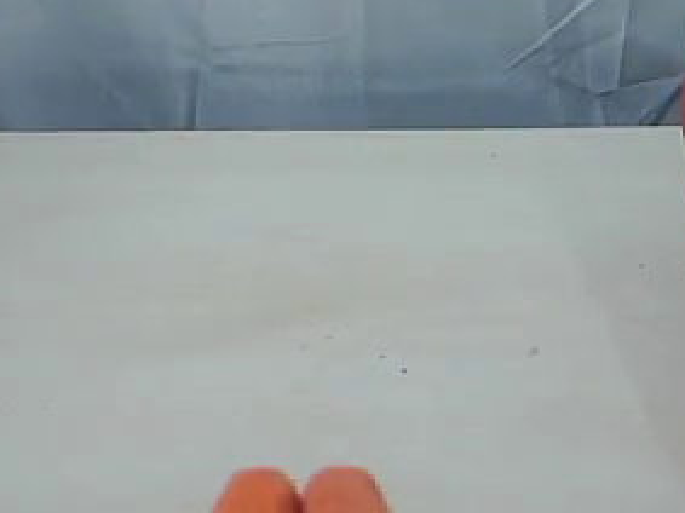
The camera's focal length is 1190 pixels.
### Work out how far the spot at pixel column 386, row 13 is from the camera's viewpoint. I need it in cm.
72.3

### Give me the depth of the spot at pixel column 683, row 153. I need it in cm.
66.0

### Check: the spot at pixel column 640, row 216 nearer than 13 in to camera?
No

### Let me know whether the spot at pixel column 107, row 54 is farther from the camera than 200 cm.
No

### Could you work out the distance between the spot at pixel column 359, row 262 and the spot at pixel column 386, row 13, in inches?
8.9

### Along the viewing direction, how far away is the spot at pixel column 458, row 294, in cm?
53.2

